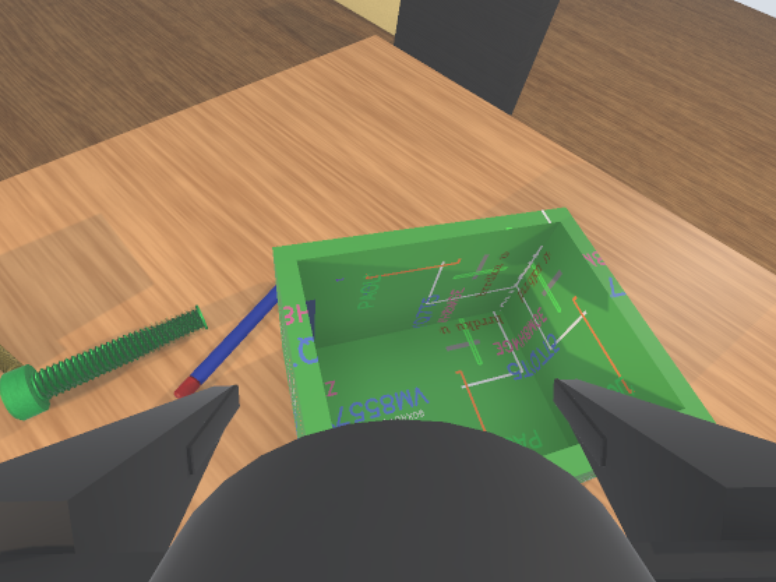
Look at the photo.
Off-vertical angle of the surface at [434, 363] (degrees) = 90
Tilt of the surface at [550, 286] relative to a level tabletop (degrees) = 90
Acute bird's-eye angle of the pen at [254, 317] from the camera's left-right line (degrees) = 60
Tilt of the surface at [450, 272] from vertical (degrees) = 0
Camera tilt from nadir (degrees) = 34
